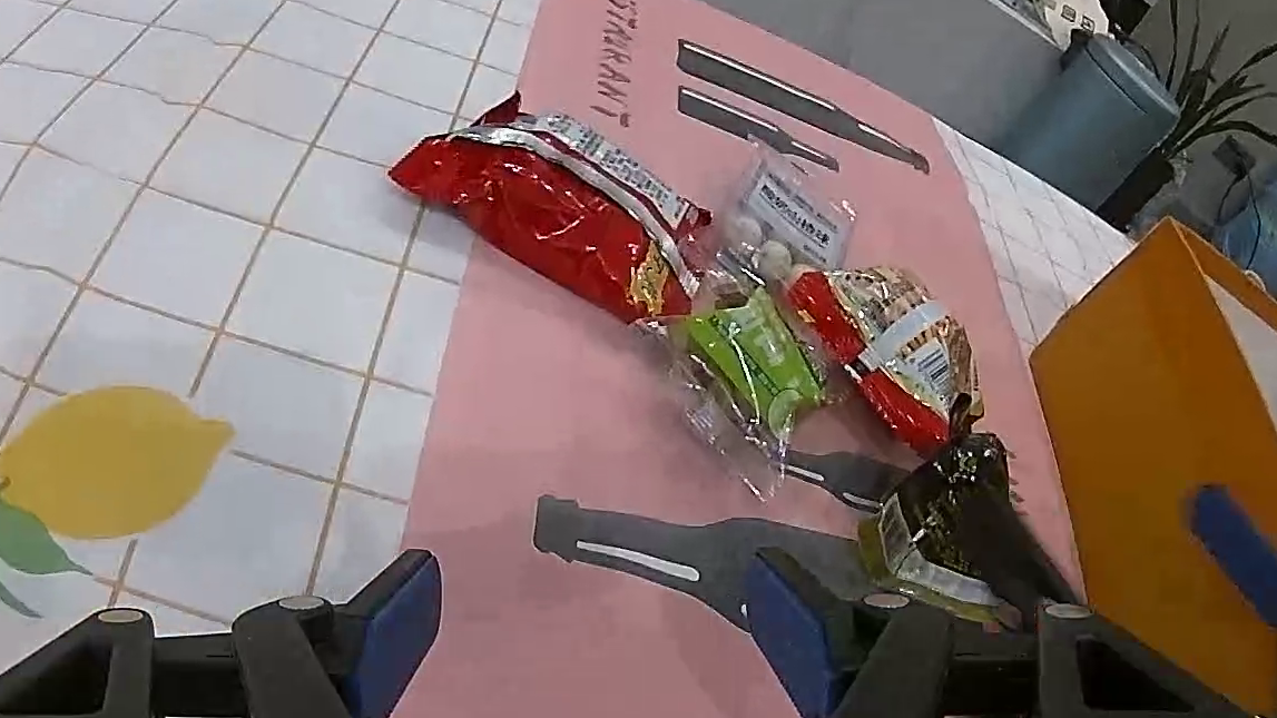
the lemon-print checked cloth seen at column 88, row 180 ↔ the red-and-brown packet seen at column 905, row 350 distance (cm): 29.1
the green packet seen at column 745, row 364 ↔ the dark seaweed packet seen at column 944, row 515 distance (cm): 8.6
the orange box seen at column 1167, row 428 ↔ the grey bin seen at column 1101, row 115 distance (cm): 133.8
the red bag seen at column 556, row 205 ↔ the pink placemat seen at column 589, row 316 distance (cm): 4.1
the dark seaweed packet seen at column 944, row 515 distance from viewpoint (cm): 25.7
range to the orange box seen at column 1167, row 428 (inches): 11.5
